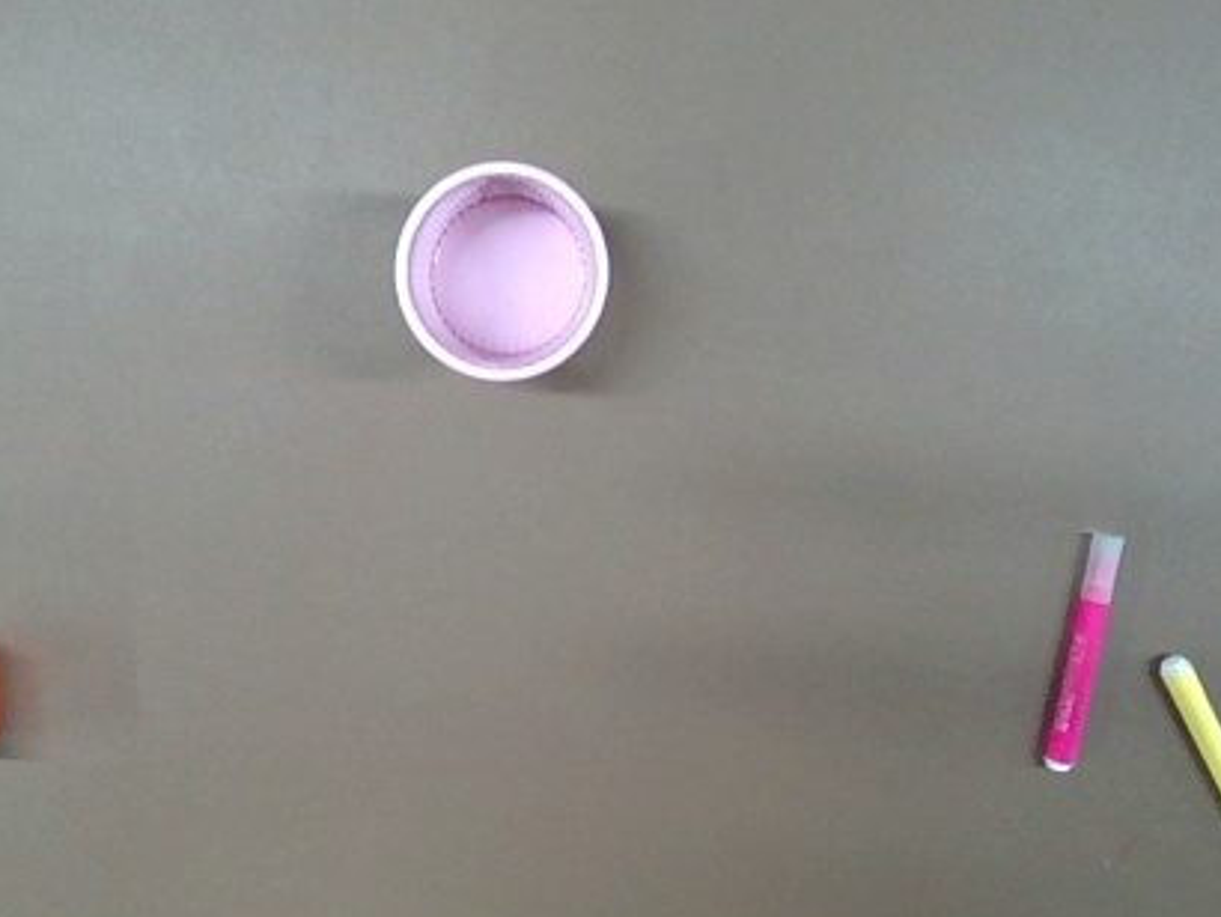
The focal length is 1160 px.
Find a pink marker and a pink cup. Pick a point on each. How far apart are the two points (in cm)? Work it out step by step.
Pink marker: pixel (1103, 546), depth ≈ 60.3 cm
Pink cup: pixel (501, 269), depth ≈ 57.2 cm
Offset in the image plane ≈ 34.3 cm
Depth offset = 60.3 − 57.2 = 3.1 cm
Straight-line distance = √(offset in the image plane² + depth offset²) = √(34.3² + 3.1²) = 34.4 cm
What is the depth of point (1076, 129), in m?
0.559
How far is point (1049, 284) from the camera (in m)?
0.576
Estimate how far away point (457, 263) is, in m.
0.573
